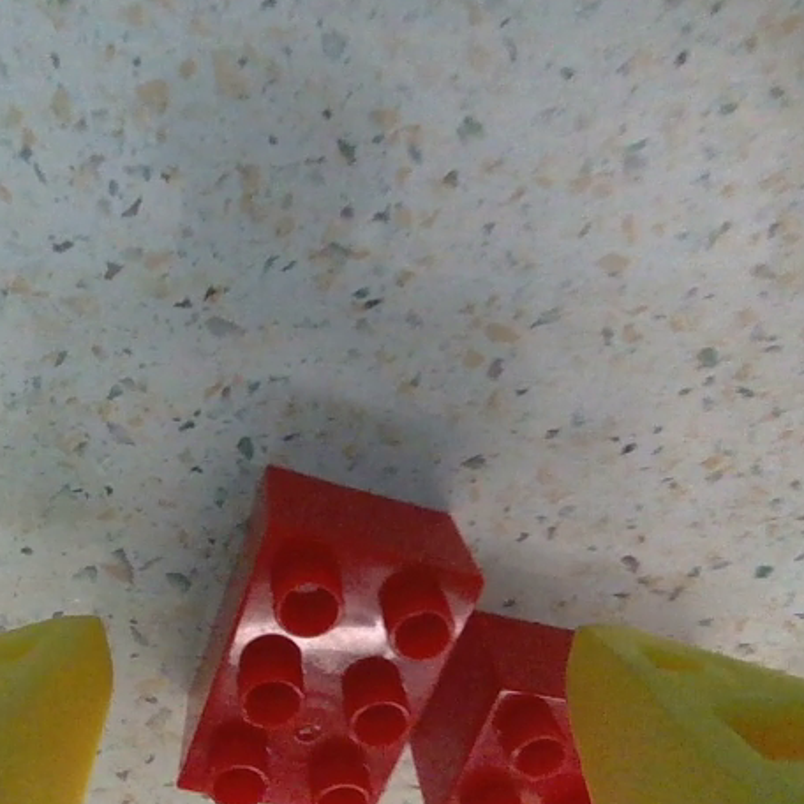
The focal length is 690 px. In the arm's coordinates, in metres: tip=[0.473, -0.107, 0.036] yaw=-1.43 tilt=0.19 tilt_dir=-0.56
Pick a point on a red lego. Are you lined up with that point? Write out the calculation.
Red lego: pixel (353, 591)
Where the gripper would land: (334, 644)
Gap right in the image: about 0.002 m
Gap up in the image: about 0.009 m
Image right, in the arm's axes = (cos(yaw), sin(yaw)) = (cos(-1.43), sin(-1.43)) = (0.140, -0.990)
Image up, in the arm's axes = (-sin(yaw), cos(yaw)) = (0.990, 0.140)
Move = gap right * image right + gap up * image up = 0.002 * (0.140, -0.990) + 0.009 * (0.990, 0.140) = (0.009, -0.001) m
Target = tip + move = (0.473, -0.107) + (0.009, -0.001) = (0.482, -0.108) m
Length of the move = sqrt(0.009^2 + (-0.001)^2) = 0.009 m
Lined up (within 0.02 m)? 0.009 < 0.02, so yes
